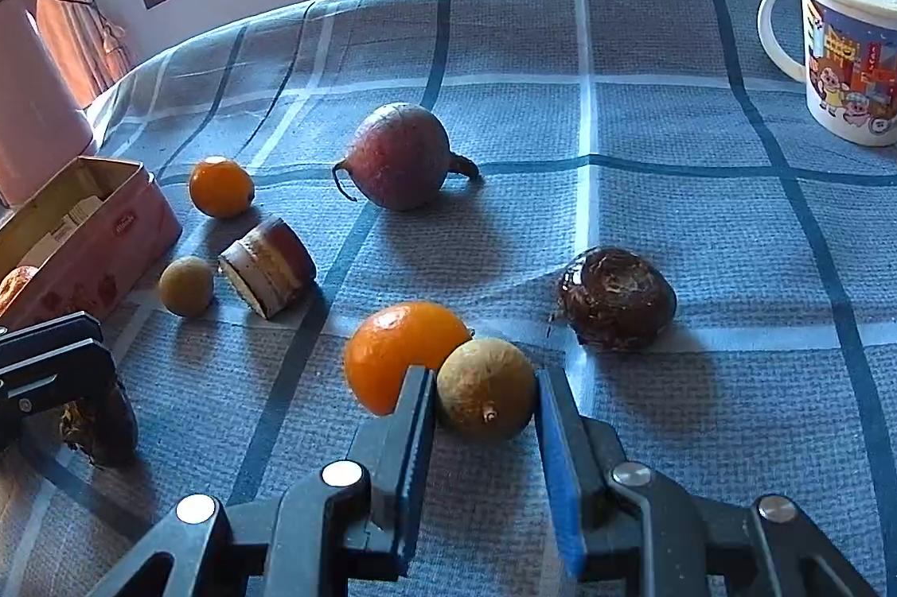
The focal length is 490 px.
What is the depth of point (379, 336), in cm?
14.2
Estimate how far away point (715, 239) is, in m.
0.189
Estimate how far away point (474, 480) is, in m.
0.133
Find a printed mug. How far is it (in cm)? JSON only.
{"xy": [866, 56], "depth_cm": 18.6}
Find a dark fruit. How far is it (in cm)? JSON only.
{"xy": [615, 298], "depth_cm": 14.8}
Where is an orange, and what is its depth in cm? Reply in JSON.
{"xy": [387, 350], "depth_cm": 13.8}
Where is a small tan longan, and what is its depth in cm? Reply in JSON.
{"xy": [484, 370], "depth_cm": 11.3}
